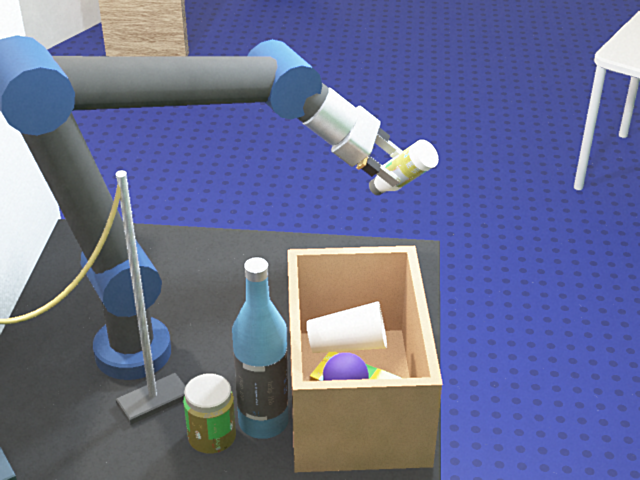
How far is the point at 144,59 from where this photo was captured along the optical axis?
138.8 centimetres

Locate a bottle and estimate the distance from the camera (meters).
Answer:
(407, 167), 1.660 meters

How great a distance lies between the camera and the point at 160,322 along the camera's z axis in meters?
1.636

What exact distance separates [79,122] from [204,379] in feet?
7.333

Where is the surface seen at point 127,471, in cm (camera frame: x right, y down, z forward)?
(-27.6, 33.2, 143.7)

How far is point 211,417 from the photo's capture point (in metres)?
1.410

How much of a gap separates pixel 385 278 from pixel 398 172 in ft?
0.632

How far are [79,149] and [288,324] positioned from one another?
0.512m

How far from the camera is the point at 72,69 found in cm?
128.9

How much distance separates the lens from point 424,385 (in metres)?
1.340

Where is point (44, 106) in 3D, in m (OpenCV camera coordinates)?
(-0.344, -0.167, 1.250)

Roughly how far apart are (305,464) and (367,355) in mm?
255

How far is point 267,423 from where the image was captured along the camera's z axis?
1.467 metres

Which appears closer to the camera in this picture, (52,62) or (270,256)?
(52,62)

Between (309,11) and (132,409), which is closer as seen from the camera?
(132,409)

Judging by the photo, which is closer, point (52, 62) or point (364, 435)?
point (52, 62)

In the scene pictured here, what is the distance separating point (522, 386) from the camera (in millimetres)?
2489

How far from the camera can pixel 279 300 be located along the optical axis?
173.2 centimetres
